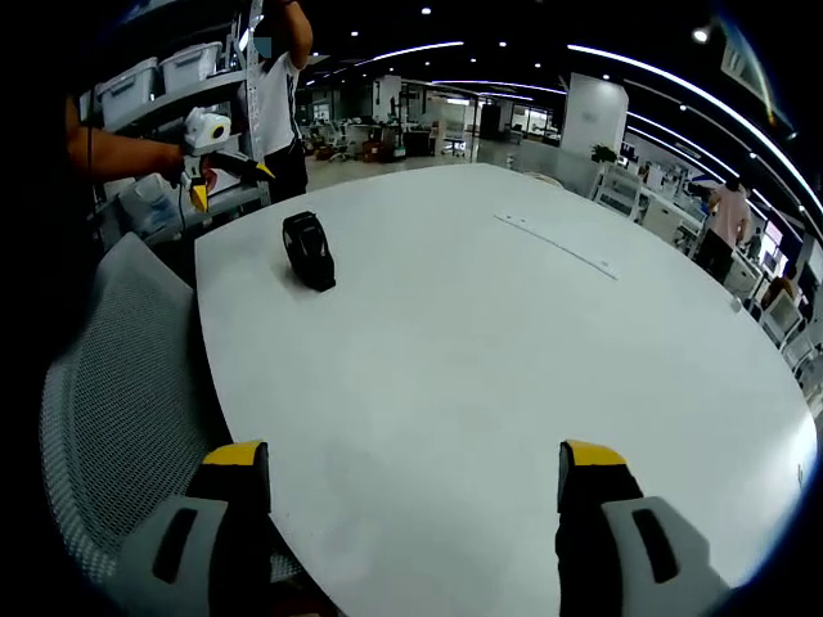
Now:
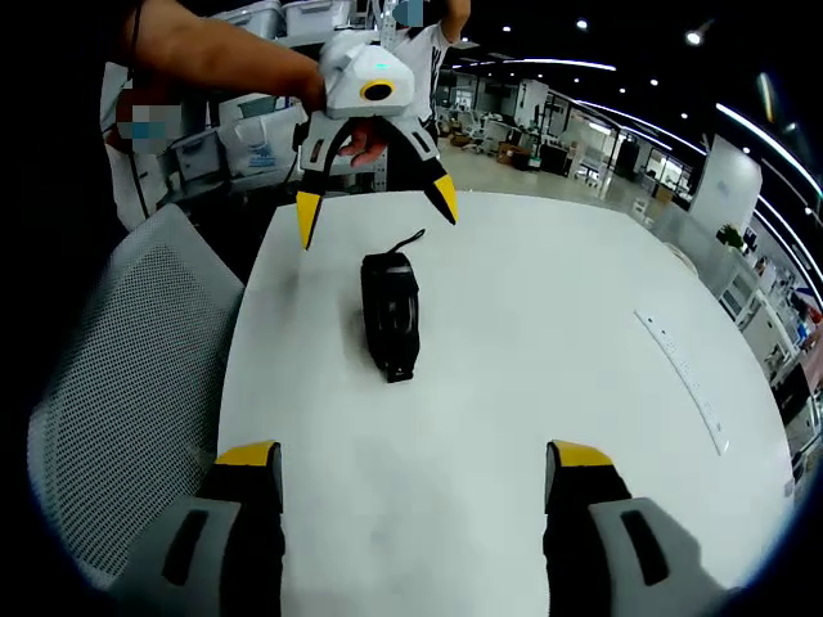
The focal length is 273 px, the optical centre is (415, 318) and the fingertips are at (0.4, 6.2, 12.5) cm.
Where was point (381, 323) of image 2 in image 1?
[305, 248]
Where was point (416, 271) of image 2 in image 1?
[319, 219]
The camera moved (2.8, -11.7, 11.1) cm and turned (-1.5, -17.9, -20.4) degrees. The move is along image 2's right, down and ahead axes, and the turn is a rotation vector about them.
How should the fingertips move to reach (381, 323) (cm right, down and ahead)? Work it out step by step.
Match in image 1: (305, 248)
Lens distortion: too large to triangulate
Depth by eye ≈ 21.8 cm
Right of the camera = (x - centre x) · depth / focal length = (381 - 415) · 21.8 / 273 = -2.7 cm
Down from the camera = (y - centre y) · depth / focal length = (323 - 318) · 21.8 / 273 = 0.4 cm
Offset = (right, down, depth) - fingertips = (-2.7, 0.4, 21.8) - (0.4, 6.2, 12.5) = (-3.1, -5.8, 9.3) cm
Between the fingers? no
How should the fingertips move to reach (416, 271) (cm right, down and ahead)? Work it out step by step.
Match in image 1: (319, 219)
Lens distortion: too large to triangulate
Depth by eye ≈ 35.7 cm
Right of the camera = (x - centre x) · depth / focal length = (416 - 415) · 35.7 / 273 = 0.1 cm
Down from the camera = (y - centre y) · depth / focal length = (271 - 318) · 35.7 / 273 = -6.1 cm
Offset = (right, down, depth) - fingertips = (0.1, -6.1, 35.7) - (0.4, 6.2, 12.5) = (-0.3, -12.3, 23.2) cm
Between the fingers? no
